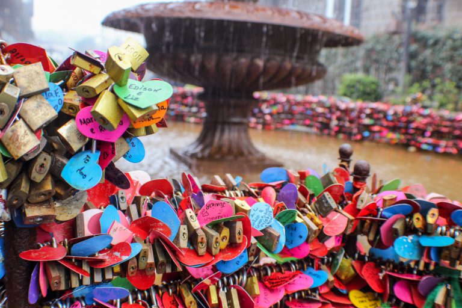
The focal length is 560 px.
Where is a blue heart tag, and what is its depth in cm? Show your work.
Pixel: (91, 245)
Endpoints: (70, 253), (112, 237)
Size in pixels = √((112 − 70)² + (253 − 237)²) = 45 px
True size ≈ 5.5 cm
Distance = focal length × true size ÷ size in pixels = 560 × 5.5 ÷ 45 = 68.4 cm
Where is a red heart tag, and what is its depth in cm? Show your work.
Pixel: (44, 254)
Endpoints: (19, 256), (67, 251)
Size in pixels = √((67 − 19)² + (256 − 251)²) = 48 px
True size ≈ 5.8 cm
Distance = focal length × true size ÷ size in pixels = 560 × 5.8 ÷ 48 = 67.7 cm
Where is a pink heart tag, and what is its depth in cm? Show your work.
Pixel: (97, 129)
Endpoints: (75, 121), (124, 132)
Size in pixels = √((124 − 75)² + (132 − 121)²) = 50 px
True size ≈ 5.8 cm
Distance = focal length × true size ÷ size in pixels = 560 × 5.8 ÷ 50 = 65.0 cm
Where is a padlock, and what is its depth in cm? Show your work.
Pixel: (107, 110)
Endpoints: (103, 91), (112, 130)
Size in pixels = √((112 − 103)² + (130 − 91)²) = 40 px
True size ≈ 4.5 cm
Distance = focal length × true size ÷ size in pixels = 560 × 4.5 ÷ 40 = 63.0 cm
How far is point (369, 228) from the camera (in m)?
0.940
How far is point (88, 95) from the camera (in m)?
0.645
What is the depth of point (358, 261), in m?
0.971
